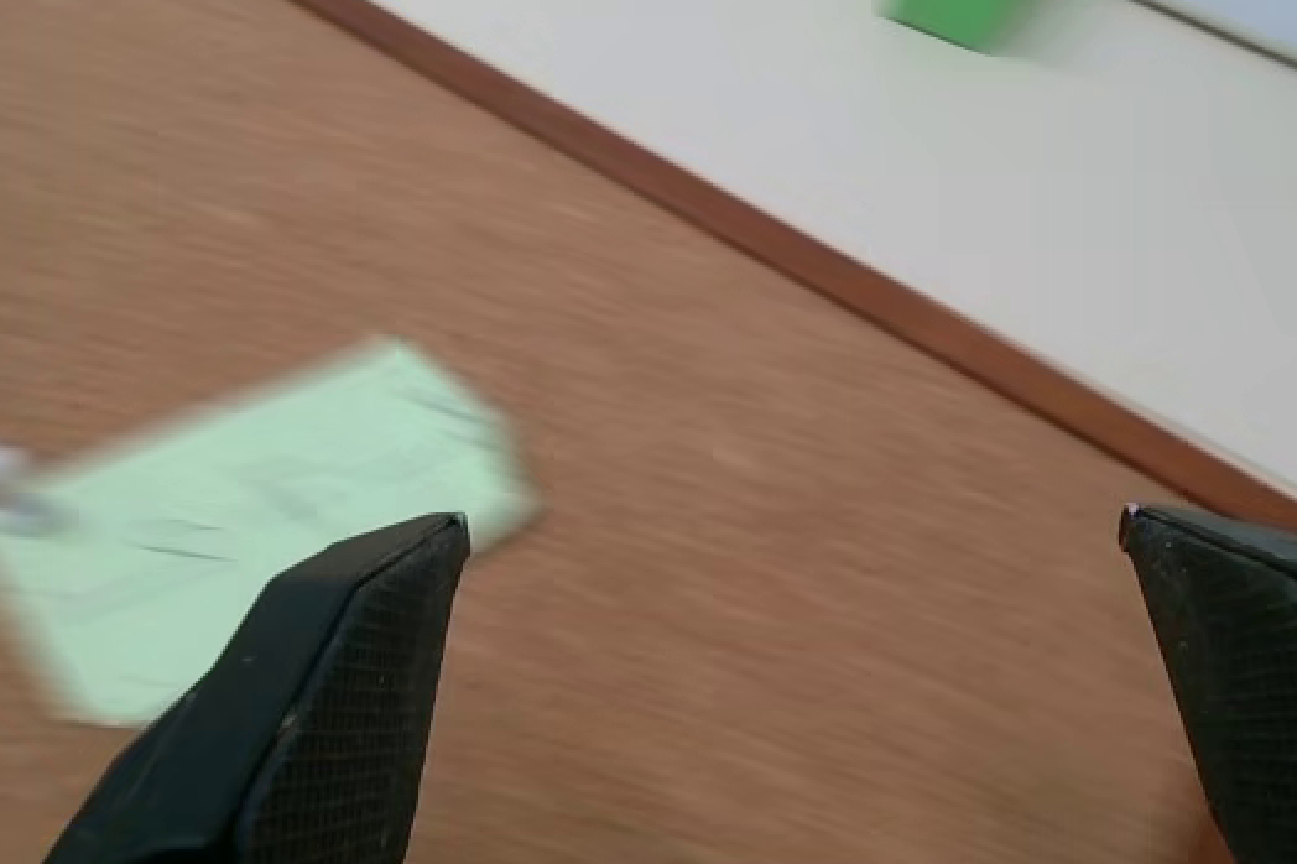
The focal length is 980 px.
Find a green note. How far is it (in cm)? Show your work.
Pixel: (181, 516)
Edges: (16, 629), (507, 430)
Apparent size = √((507 - 16)² + (629 - 430)²) = 530 px
Real size ≈ 7.9 cm
Distance = focal length · real size / apparent size = 980 · 7.9 / 530 = 14.6 cm
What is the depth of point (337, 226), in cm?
21.1
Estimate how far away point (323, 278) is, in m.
0.197
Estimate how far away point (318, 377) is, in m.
0.175
